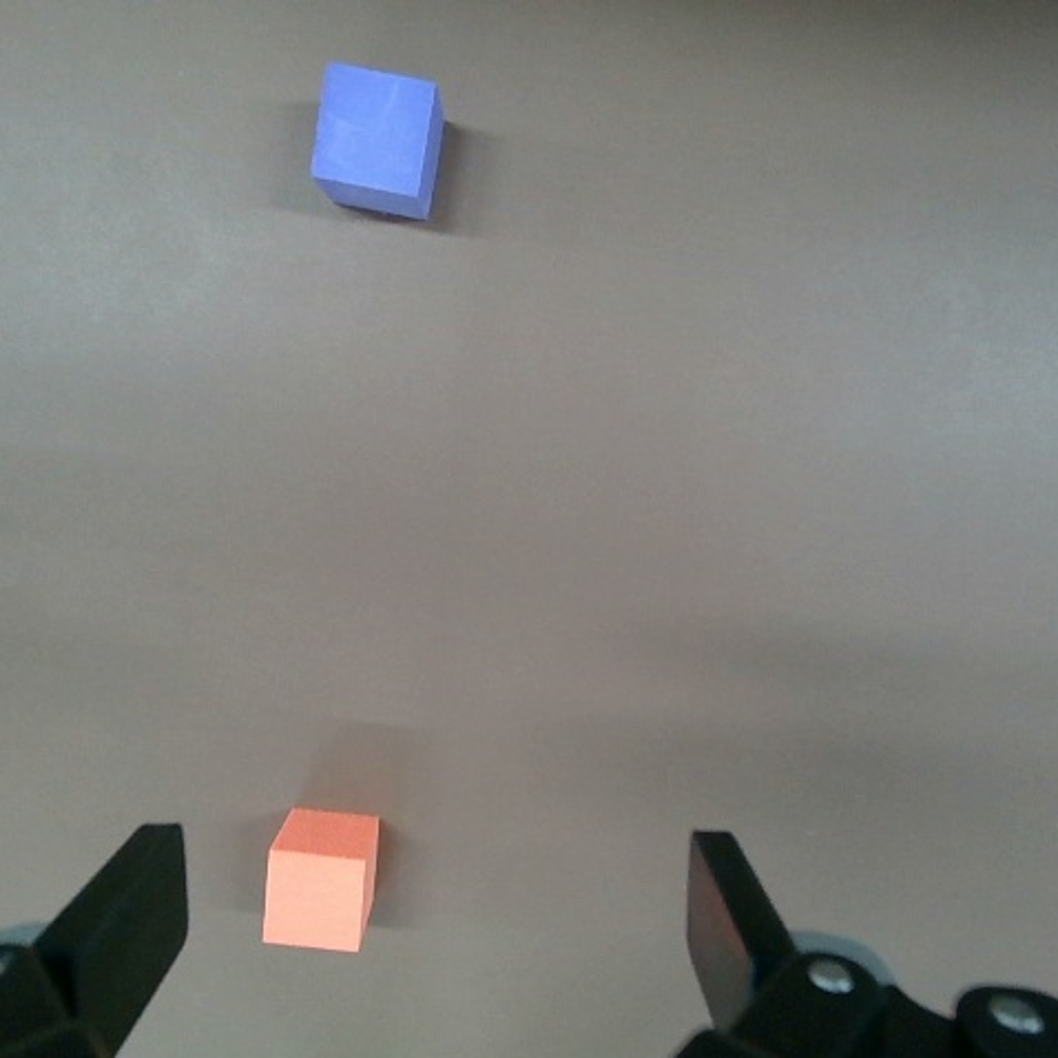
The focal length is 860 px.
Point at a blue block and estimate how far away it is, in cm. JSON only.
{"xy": [379, 120], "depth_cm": 45.7}
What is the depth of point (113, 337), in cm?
52.9
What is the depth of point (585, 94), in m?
0.508
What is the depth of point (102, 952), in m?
0.119
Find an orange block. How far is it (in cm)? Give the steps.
Location: (322, 875)
Endpoints: (313, 945), (328, 811)
Apparent span = sqrt((328 - 313)^2 + (945 - 811)^2) = 135 px
Physical span ≈ 8.2 cm
Distance = focal length * physical span / apparent span = 860 * 8.2 / 135 = 52.2 cm
